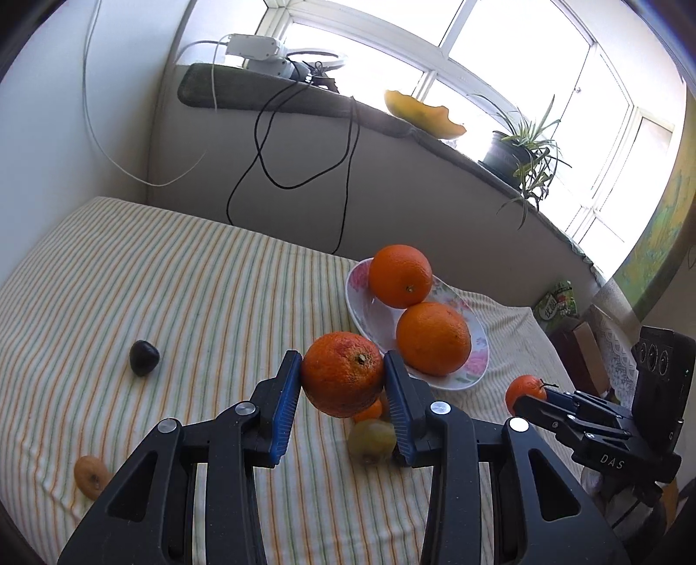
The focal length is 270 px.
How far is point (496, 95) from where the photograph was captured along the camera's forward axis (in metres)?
0.870

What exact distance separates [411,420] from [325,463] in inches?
4.42

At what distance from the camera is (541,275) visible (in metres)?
0.676

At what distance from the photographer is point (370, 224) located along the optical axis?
0.530 m

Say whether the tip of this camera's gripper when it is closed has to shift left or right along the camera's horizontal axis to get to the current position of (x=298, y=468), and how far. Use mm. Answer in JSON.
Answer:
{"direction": "left", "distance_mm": 28}

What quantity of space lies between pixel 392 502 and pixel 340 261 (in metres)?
0.267

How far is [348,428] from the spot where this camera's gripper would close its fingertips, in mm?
82

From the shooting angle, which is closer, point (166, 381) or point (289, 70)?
point (166, 381)

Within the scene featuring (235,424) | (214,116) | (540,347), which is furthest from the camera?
(540,347)

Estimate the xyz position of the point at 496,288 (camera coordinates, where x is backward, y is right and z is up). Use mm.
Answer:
(-692, 450, 0)

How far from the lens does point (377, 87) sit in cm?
93.1

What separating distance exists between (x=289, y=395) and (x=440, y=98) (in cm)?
135.1

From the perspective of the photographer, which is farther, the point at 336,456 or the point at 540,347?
the point at 540,347

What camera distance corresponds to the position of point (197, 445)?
0.061m

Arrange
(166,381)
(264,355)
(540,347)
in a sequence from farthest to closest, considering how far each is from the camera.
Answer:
1. (540,347)
2. (264,355)
3. (166,381)

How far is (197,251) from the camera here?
24.6 cm

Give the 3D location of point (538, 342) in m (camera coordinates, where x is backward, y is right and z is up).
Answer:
(-0.382, 0.352, -0.097)

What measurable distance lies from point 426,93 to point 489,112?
34.4 centimetres

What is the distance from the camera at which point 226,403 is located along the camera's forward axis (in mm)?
155

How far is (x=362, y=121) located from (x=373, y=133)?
1.21 inches

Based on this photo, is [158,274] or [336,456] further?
[158,274]

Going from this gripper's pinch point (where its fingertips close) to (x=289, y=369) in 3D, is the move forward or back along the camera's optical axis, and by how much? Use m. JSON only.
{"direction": "back", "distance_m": 0.030}

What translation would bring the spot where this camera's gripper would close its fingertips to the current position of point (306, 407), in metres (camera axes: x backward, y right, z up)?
(-0.048, -0.027, -0.051)

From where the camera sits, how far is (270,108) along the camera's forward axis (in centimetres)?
34.4

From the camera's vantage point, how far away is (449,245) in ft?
1.896

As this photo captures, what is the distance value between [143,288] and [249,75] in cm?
37.0

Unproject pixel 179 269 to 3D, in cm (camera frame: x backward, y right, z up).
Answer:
(-21.9, -15.4, 1.8)
